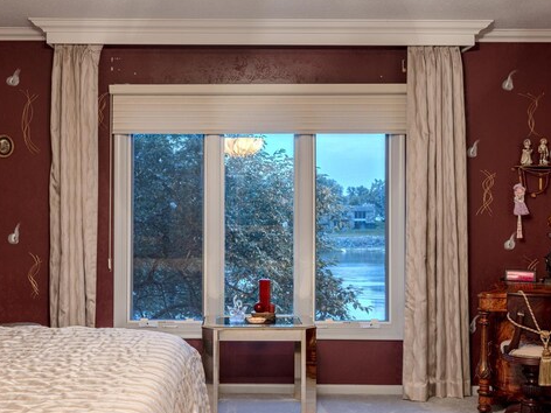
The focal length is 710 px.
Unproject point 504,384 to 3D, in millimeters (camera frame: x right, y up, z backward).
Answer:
(1407, -1093, -4390)

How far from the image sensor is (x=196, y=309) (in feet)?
16.3

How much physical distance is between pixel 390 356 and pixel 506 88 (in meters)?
2.01

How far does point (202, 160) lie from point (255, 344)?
1333mm

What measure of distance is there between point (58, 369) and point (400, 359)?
304cm

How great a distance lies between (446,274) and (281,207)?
1207 millimetres

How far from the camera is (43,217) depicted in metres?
4.81

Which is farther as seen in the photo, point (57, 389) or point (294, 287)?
point (294, 287)

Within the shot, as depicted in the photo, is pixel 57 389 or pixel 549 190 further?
pixel 549 190

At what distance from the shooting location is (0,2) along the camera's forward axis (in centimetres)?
417

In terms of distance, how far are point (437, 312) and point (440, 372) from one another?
40 centimetres

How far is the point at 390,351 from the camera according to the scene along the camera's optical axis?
491 centimetres

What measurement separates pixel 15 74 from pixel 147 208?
4.22 feet

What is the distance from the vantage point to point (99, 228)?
4.84 meters

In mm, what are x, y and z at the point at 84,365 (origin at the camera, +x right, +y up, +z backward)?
(-659, -550, -2426)

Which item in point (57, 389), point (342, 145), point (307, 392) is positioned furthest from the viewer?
point (342, 145)

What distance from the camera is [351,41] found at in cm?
474

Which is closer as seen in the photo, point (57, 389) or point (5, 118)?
point (57, 389)

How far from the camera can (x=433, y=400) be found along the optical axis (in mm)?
4661

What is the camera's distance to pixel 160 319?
4.96 metres

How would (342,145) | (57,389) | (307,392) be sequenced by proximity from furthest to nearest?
(342,145) > (307,392) > (57,389)

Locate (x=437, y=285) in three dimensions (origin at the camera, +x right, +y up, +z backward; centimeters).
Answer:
(107, -52, -474)

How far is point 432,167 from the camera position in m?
4.74
